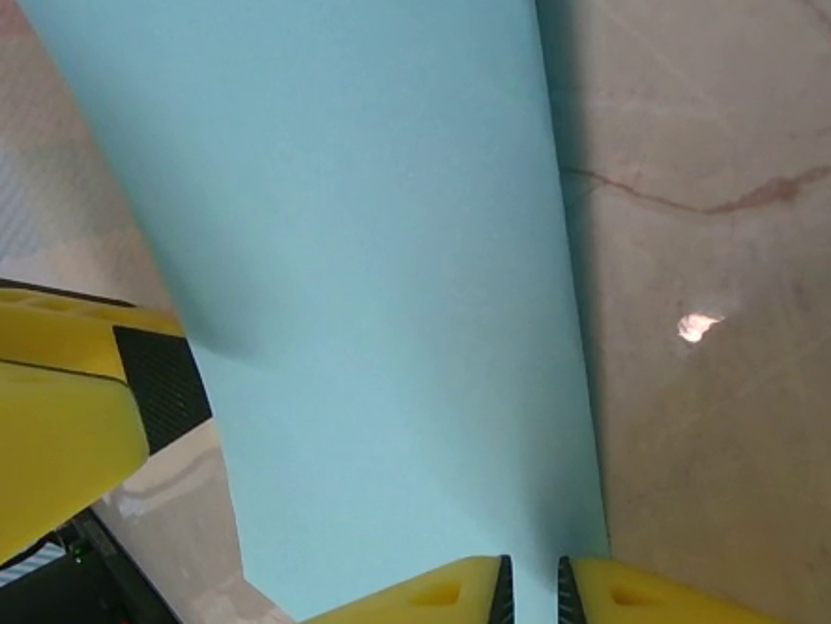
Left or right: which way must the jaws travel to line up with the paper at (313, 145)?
Left, judging by the image.
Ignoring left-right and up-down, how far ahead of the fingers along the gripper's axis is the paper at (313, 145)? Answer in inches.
It's 1 inch.
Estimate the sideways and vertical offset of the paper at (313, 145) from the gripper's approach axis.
Shift 2.9 cm left and 5.1 cm up.
